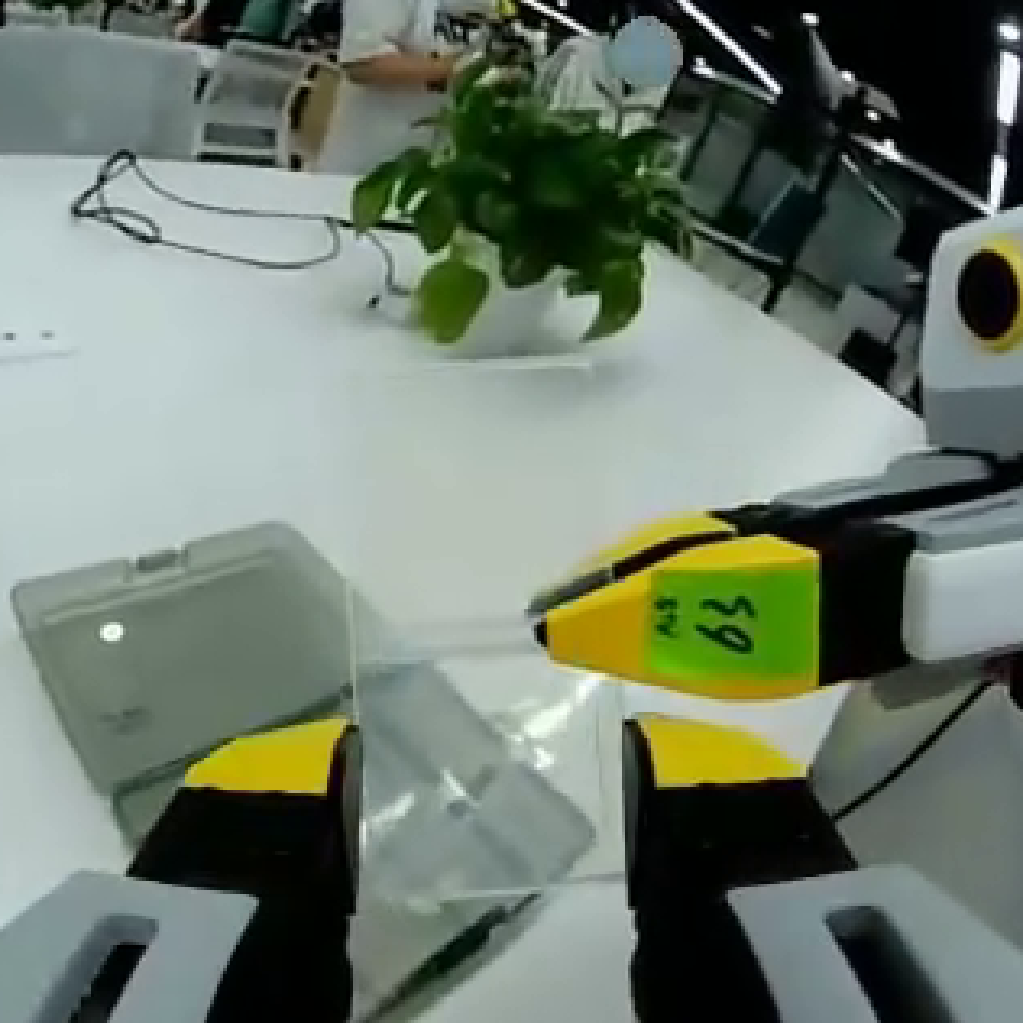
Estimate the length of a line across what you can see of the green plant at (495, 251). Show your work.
Actual size ≈ 27.1 cm
Opposite edges: (425, 329), (606, 130)
Size in pixels = √((606 − 425)² + (329 − 130)²) = 269 px
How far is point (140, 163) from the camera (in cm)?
93.2
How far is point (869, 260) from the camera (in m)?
4.487
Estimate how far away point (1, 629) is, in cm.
25.8
